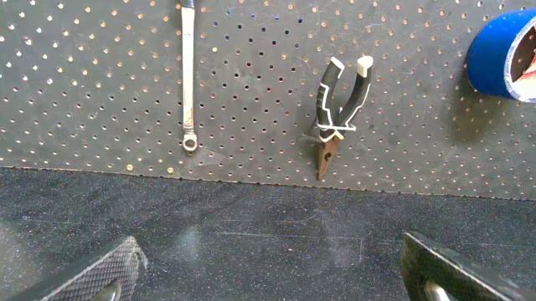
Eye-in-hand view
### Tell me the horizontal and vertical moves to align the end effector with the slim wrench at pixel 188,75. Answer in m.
left: 0.099 / up: 0.014

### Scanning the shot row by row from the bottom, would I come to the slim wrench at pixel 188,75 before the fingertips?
no

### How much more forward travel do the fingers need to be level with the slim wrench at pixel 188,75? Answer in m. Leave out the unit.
0.234

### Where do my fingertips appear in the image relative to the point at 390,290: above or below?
above

